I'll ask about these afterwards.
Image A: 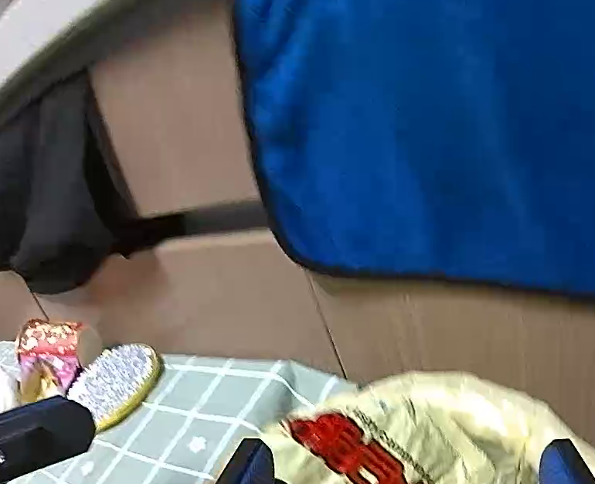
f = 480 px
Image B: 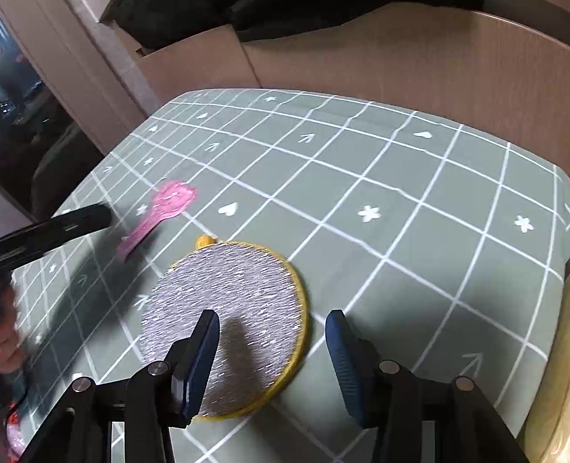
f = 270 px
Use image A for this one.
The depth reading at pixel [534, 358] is 0.257 m.
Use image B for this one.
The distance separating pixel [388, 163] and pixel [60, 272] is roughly 0.367 m.
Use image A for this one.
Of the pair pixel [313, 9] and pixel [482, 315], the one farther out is pixel [482, 315].
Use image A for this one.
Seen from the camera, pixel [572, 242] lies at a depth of 0.209 m.
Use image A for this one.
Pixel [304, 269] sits 0.314 m from the camera.
